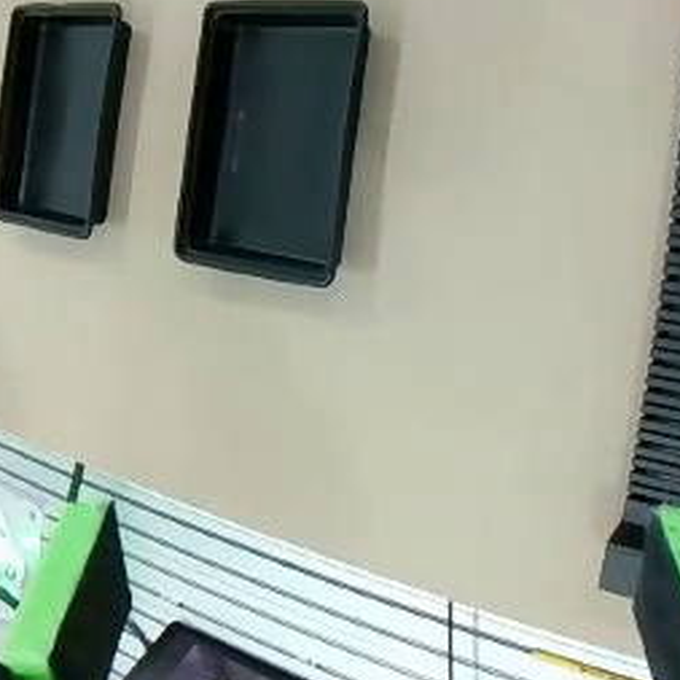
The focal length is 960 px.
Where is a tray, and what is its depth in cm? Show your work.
Position in the image: (280, 63)
Edges: (254, 275), (289, 3)
Size in the image = √((289 - 254)² + (275 - 3)²) = 274 px
Physical size ≈ 19.0 cm
Distance from the camera = focal length × physical size / size in the image = 960 × 19.0 / 274 = 66.6 cm
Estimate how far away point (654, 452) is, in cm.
52.1
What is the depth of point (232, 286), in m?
0.704
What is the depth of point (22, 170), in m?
0.825
